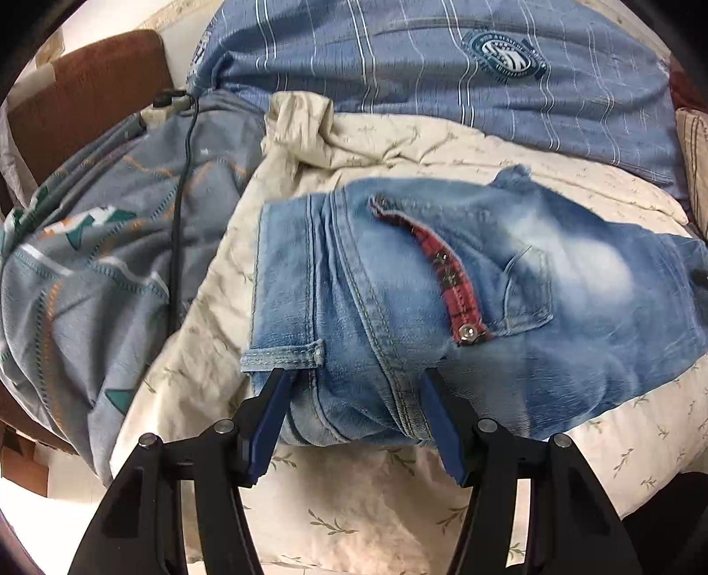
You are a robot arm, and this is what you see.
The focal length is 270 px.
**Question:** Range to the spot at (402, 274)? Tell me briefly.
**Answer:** The camera sees the spot at (402, 274) at a depth of 5.6 inches.

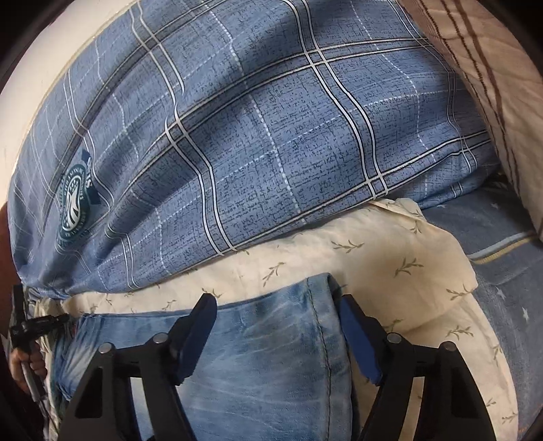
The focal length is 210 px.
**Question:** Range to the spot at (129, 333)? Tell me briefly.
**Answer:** The camera sees the spot at (129, 333) at a depth of 8.2 inches.

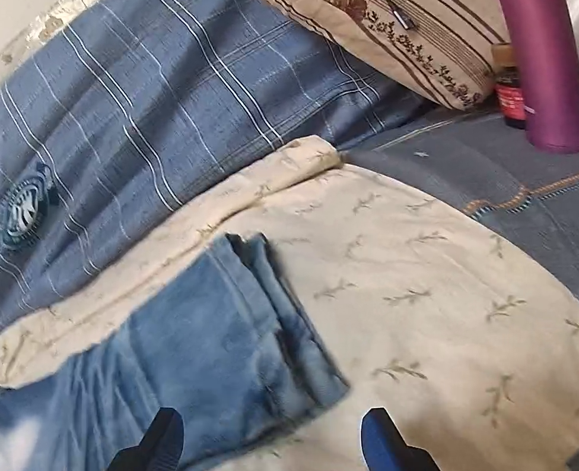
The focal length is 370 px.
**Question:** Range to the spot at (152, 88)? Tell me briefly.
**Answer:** The camera sees the spot at (152, 88) at a depth of 19.0 inches.

